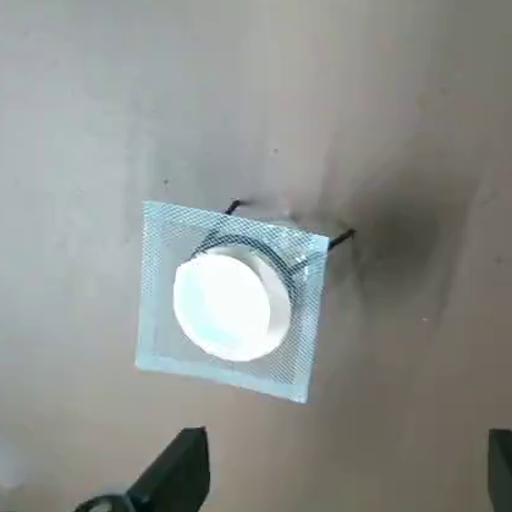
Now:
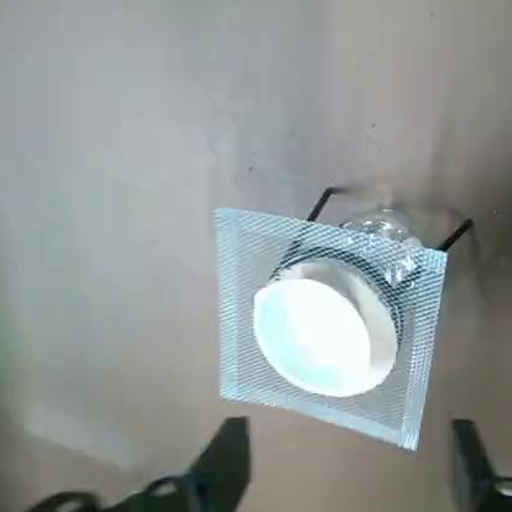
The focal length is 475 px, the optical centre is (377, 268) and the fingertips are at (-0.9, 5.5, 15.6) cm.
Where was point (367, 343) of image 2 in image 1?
[267, 312]
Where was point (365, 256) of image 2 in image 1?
[270, 244]
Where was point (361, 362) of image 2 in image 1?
[261, 329]
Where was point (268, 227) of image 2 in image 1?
[189, 218]
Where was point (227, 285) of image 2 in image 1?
[149, 267]
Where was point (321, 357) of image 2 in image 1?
[230, 323]
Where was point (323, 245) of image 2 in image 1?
[234, 232]
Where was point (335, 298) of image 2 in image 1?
[243, 273]
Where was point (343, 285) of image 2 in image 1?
[251, 263]
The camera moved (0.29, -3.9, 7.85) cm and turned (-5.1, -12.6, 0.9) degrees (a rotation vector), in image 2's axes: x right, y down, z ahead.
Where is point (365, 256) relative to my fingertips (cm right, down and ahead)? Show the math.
In image 1: (270, 244)
Lens distortion: small
Corrected for the turn = (270, 244) rotated by (5.1, 12.6, -0.9) degrees = (375, 203)
Parallax in y = 203 − 256 = -53 px
Pixels from centre = 203 − 268 = -65 px
Depth = (focal length × move down − pixels from centre × move ahead) / parallax = (475 × (-3.9) − (-65) × 7.85) / (-53) = (-1852.5 − (-510.25)) / (-53) = -1342.25 / (-53) = 25.3 cm
Right of the camera = (x − centre x) × depth / focal length = (365 − 377) × 25.3 / 475 = -0.6 cm
Down from the camera = (y − centre y) × depth / focal length = (256 − 268) × 25.3 / 475 = -0.6 cm
From the fingertips = (right, down, depth) − fingertips = (-0.6, -0.6, 25.3) − (-0.9, 5.5, 15.6) = (0.3, -6.1, 9.7) cm
If I closed now, would that point be between the fingertips? no
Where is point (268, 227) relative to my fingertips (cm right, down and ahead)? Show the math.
In image 1: (189, 218)
Lens distortion: small
Corrected for the turn = (189, 218) rotated by (5.1, 12.6, -0.9) degrees = (299, 181)
Parallax in y = 181 − 227 = -46 px
Pixels from centre = 181 − 268 = -87 px
Depth = (focal length × move down − pixels from centre × move ahead) / parallax = (475 × (-3.9) − (-87) × 7.85) / (-46) = (-1852.5 − (-682.95)) / (-46) = -1169.55 / (-46) = 25.4 cm
Right of the camera = (x − centre x) × depth / focal length = (268 − 377) × 25.4 / 475 = -5.8 cm
Down from the camera = (y − centre y) × depth / focal length = (227 − 268) × 25.4 / 475 = -2.2 cm
From the fingertips = (right, down, depth) − fingertips = (-5.8, -2.2, 25.4) − (-0.9, 5.5, 15.6) = (-4.9, -7.7, 9.8) cm
If I closed now, would that point be between the fingertips? no
